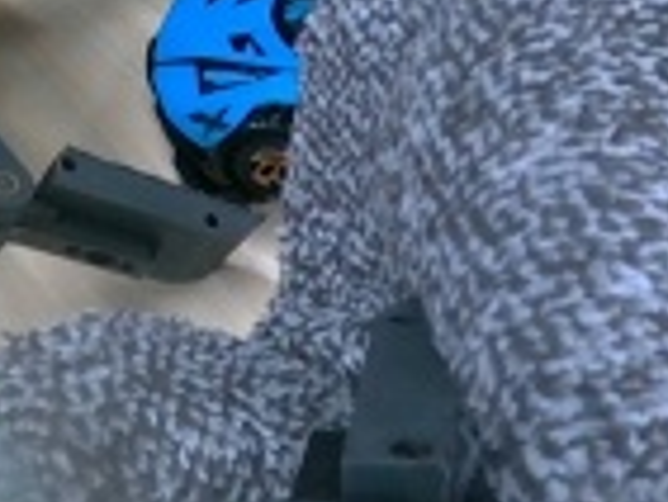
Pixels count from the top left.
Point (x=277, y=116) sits 20.3 cm from the camera.
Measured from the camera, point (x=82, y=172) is 18.7 cm away.
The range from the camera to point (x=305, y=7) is 21.9 cm.
